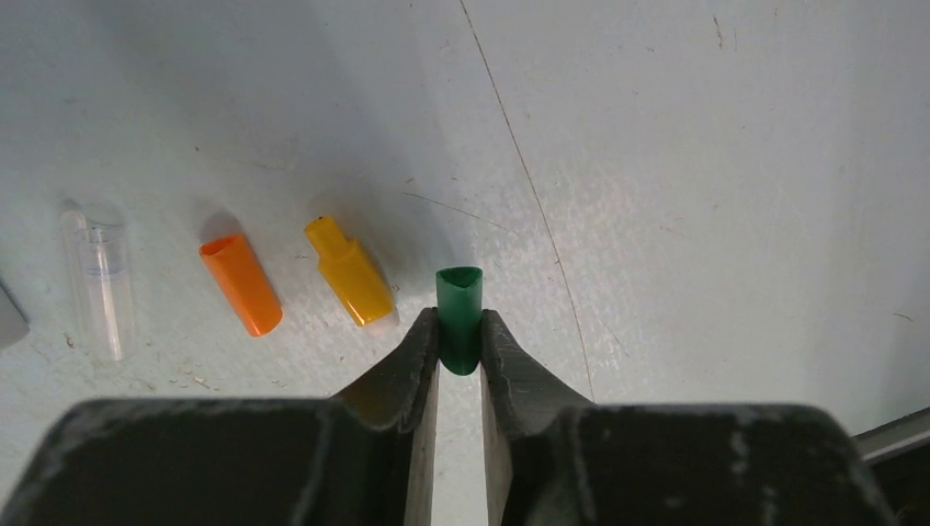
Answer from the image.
- how far forward along the gripper's pointing direction is the yellow cap located at <350, 273> relative to the finger tips
I need it in millimetres.
- 5 mm
- Would the tool's pointing direction hit within 20 mm of the yellow cap located at <350, 273>?
- no
